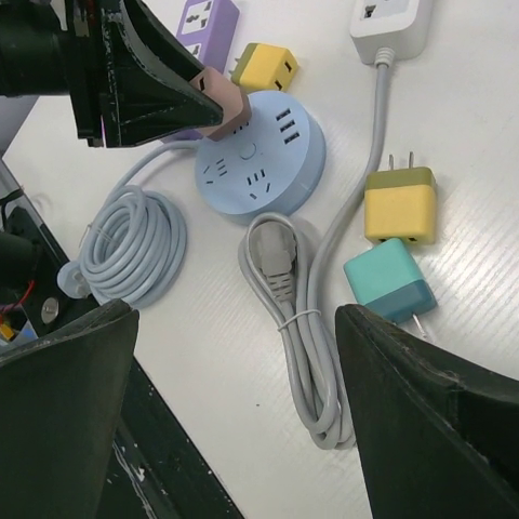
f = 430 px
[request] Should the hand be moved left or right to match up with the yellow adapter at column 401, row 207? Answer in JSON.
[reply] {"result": "right"}
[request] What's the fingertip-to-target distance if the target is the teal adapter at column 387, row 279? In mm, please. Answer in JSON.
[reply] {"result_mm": 139}
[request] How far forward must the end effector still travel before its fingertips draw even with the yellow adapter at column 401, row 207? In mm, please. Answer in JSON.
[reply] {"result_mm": 110}
